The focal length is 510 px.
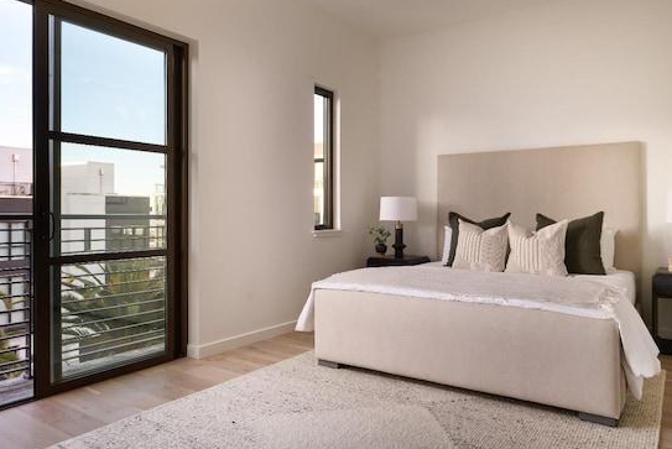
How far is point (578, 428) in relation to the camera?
7.87ft

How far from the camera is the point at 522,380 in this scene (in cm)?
260

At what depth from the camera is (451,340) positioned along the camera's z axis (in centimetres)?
281

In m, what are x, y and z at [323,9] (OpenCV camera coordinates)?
(-0.11, -1.97, 4.64)

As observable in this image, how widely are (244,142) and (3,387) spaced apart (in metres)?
2.18

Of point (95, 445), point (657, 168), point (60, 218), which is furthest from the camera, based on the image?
point (657, 168)

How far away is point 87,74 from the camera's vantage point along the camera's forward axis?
117 inches

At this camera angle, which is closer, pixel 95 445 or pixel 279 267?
pixel 95 445

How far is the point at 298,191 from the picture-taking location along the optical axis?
14.3 feet

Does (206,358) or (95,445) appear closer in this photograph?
(95,445)

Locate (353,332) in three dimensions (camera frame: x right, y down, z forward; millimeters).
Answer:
(106, 664, 3152)

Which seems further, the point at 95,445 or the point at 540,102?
the point at 540,102

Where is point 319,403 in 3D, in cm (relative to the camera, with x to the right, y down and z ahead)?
(-8, 94, 267)

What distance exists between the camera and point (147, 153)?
3333mm

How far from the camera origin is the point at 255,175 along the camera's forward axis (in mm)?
3922

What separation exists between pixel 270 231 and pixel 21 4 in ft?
7.21

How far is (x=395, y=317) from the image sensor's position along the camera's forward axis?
299cm

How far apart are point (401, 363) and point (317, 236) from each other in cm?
187

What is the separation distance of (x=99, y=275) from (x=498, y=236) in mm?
2826

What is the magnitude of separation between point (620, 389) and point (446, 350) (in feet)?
2.72

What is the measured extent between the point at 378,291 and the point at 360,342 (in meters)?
0.33

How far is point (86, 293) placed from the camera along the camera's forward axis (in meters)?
2.97

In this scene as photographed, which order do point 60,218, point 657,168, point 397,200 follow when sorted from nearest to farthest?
point 60,218 < point 657,168 < point 397,200
